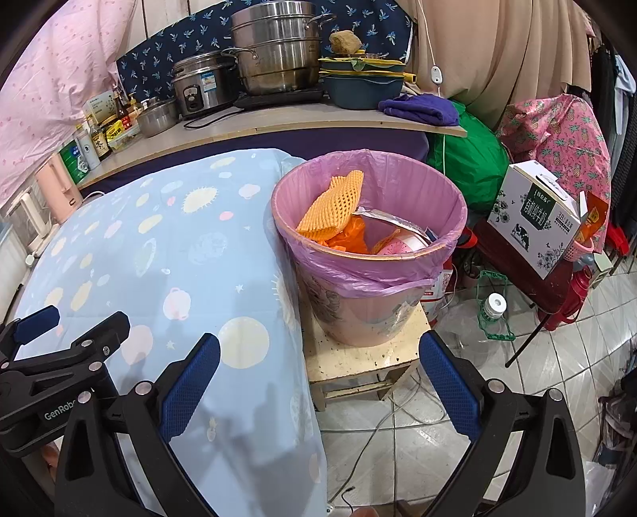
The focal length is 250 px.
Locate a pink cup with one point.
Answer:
(400, 247)

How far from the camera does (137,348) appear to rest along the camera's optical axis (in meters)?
0.188

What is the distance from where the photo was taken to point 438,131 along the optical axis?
453mm

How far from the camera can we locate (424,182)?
1.109 feet

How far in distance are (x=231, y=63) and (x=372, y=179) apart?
0.785m

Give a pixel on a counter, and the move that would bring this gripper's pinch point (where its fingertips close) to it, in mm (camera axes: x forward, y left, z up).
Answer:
(247, 125), offset (381, 178, 380)

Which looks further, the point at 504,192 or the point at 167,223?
the point at 504,192

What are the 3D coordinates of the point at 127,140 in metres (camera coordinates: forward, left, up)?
(0.690, 0.802, 0.531)

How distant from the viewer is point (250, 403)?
0.166 m

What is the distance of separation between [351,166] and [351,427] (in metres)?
0.802

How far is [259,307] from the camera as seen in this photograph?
22.5cm

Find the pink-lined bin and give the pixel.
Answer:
[368, 255]

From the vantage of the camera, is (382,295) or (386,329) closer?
(382,295)

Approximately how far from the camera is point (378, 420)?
0.728 metres

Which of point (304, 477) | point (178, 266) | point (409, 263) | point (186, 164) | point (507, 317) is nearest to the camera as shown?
point (304, 477)

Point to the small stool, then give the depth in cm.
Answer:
(360, 360), 40.7 cm

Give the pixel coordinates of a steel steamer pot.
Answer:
(279, 46)

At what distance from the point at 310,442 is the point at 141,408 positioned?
0.167m

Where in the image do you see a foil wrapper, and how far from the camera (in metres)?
[392,221], 0.294 metres

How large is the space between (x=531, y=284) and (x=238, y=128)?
2.949 feet

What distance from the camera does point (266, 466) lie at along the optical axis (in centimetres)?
13.5

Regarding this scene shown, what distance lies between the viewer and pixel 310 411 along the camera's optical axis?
205 mm

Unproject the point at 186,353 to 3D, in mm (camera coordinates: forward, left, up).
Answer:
(189, 120, -78)
